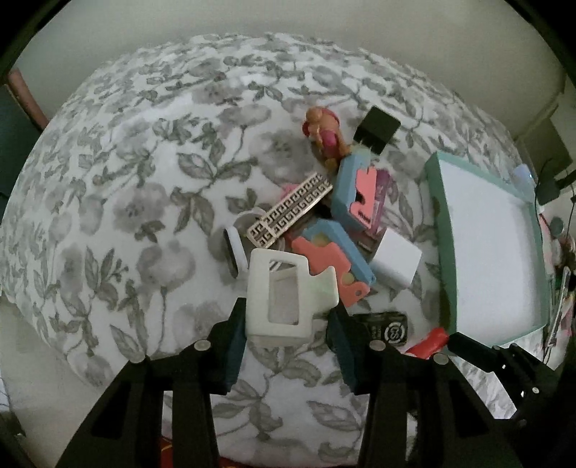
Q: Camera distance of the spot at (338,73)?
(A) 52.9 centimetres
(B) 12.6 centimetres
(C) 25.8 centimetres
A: (C) 25.8 centimetres
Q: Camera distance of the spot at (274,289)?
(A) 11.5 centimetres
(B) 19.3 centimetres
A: (A) 11.5 centimetres
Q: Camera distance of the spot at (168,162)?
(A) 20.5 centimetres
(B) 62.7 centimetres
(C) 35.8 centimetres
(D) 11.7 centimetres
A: (A) 20.5 centimetres
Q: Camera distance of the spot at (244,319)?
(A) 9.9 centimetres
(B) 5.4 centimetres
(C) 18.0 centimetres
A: (A) 9.9 centimetres
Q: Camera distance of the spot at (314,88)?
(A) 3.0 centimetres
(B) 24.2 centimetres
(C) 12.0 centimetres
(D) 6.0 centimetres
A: (B) 24.2 centimetres
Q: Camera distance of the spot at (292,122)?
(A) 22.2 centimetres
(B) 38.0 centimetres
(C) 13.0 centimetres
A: (A) 22.2 centimetres
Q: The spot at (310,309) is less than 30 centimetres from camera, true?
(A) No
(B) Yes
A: (B) Yes
